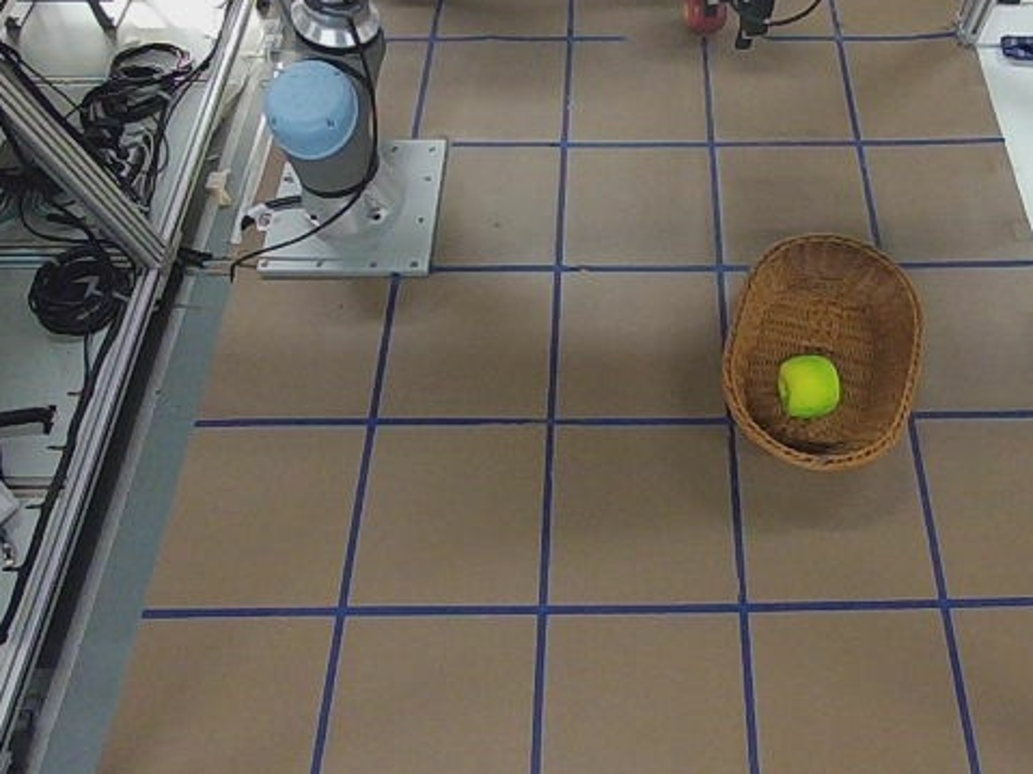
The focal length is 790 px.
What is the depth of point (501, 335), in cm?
113.0
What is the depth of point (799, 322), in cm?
111.5
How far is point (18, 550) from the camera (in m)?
1.627
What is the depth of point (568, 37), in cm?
143.2
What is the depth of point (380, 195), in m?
1.166
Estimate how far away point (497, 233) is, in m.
1.218
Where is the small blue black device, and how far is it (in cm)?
(1012, 46), 149.6 cm
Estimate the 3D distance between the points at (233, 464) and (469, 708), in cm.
44.1
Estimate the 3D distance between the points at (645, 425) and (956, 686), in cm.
47.3
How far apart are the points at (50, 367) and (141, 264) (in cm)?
30.6
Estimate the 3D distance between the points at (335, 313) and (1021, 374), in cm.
97.3
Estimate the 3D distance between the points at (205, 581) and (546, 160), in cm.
75.7
